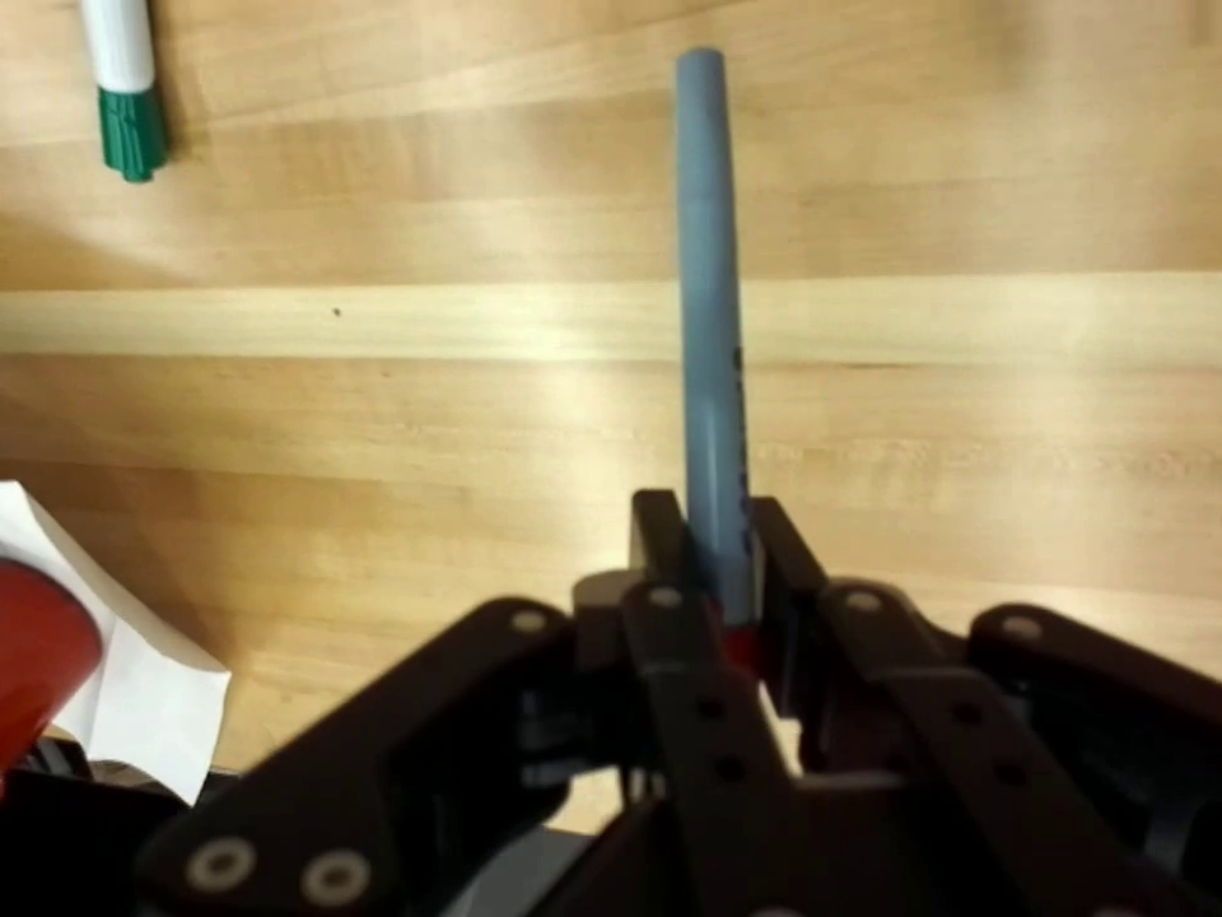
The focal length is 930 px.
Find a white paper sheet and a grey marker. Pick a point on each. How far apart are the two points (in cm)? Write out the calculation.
White paper sheet: pixel (139, 715), depth: about 49.1 cm
Grey marker: pixel (710, 284), depth: about 15.4 cm
Difference across the image: about 29.0 cm
Depth difference = 49.1 - 15.4 = 33.7 cm
Distance = sqrt(difference across the image^2 + depth difference^2) = sqrt(29.0^2 + 33.7^2) = 44.5 cm
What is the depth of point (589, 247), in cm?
27.1
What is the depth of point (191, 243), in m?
0.31
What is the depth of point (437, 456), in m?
0.33
